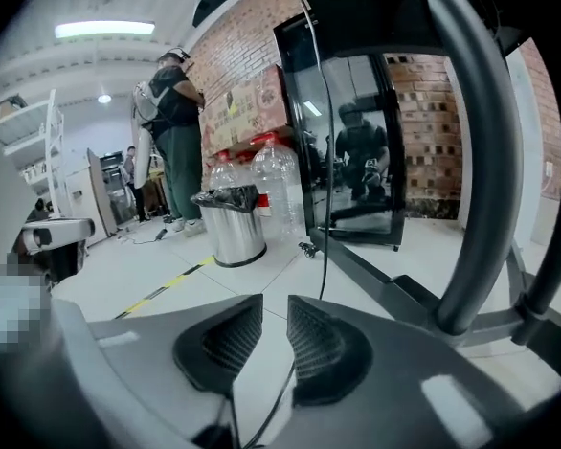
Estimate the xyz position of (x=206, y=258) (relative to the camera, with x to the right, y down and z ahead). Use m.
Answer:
(-0.343, 0.159, 0.615)

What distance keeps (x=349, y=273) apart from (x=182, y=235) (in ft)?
3.997

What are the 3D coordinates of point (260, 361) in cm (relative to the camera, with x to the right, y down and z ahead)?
(-3.6, 25.4, 20.5)

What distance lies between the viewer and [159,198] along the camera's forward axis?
2884 millimetres

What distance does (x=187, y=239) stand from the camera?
2.984 ft

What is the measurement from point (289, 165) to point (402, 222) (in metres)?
0.460

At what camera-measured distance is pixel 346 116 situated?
1.247 feet

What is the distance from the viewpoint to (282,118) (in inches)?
19.34

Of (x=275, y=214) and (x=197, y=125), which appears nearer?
(x=275, y=214)

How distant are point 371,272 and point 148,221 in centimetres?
355.8

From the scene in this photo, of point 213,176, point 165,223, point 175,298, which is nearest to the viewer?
point 175,298

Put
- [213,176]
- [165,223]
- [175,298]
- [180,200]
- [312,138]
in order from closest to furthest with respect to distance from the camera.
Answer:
[175,298]
[312,138]
[213,176]
[180,200]
[165,223]

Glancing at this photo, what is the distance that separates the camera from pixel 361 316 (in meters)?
0.066

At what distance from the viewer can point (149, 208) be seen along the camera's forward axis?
9.141ft

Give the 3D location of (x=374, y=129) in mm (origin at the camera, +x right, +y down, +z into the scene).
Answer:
(284, -287, 348)

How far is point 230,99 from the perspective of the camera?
563 millimetres

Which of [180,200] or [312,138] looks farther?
[180,200]

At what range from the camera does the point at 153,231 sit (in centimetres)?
141.1

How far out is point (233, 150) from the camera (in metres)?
0.759

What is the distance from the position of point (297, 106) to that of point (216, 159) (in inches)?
21.29

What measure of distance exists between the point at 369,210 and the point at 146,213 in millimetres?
4147

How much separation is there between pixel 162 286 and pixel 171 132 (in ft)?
3.070
